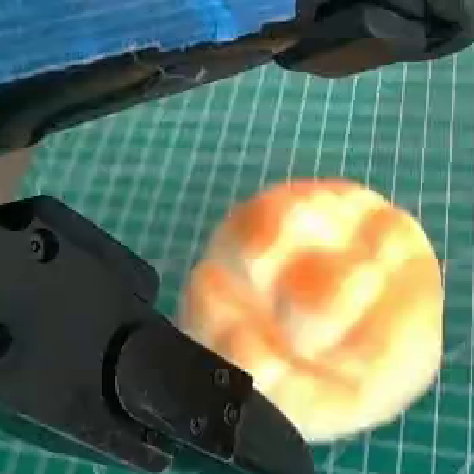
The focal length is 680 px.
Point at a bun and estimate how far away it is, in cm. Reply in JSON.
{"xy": [314, 300], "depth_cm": 17.7}
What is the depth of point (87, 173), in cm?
26.8
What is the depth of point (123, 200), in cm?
25.8
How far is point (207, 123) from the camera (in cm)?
27.4
